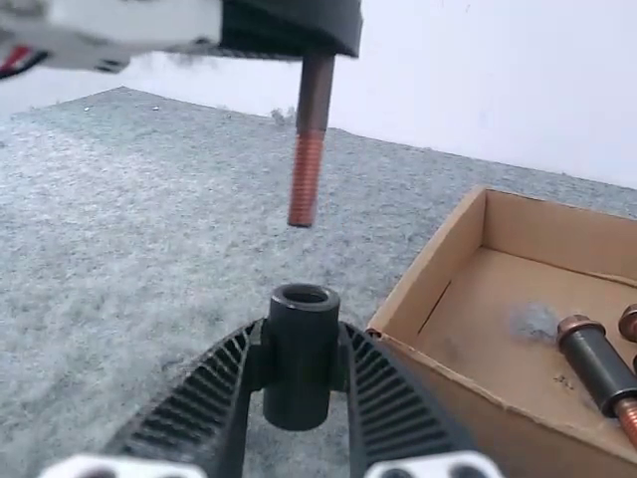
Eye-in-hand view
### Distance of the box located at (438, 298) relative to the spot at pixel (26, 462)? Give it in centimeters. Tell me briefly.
Around 19.0cm.

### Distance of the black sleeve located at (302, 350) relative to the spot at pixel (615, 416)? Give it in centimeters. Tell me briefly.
Around 13.8cm.

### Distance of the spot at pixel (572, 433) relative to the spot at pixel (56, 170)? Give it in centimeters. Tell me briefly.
Around 42.0cm.

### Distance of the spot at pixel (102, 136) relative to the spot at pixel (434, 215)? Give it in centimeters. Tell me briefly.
Around 34.9cm.

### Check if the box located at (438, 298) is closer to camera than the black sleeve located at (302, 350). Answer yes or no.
No

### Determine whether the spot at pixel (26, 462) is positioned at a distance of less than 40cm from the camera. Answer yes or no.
Yes

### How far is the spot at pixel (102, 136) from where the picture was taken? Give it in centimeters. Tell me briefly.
Roughly 46.5cm.

